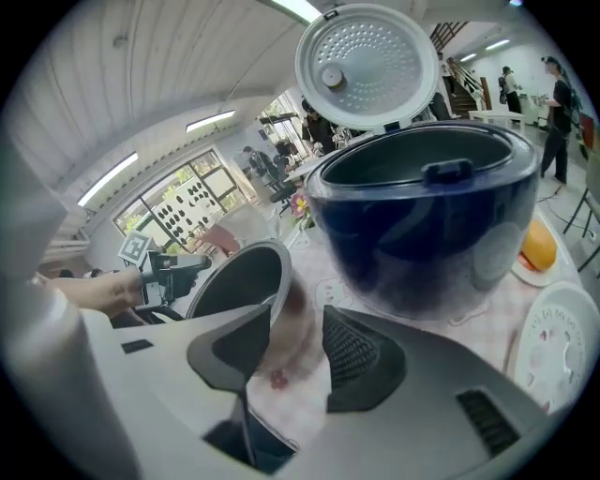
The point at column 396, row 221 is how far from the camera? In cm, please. Looks like 7.7 cm.
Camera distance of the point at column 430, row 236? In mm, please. It's about 66 mm away.
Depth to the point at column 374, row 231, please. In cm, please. 9.4 cm from the camera.
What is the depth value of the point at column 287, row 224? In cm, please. The depth is 260.6 cm.
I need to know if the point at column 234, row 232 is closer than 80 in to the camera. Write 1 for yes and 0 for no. 1
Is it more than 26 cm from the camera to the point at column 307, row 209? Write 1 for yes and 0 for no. 1
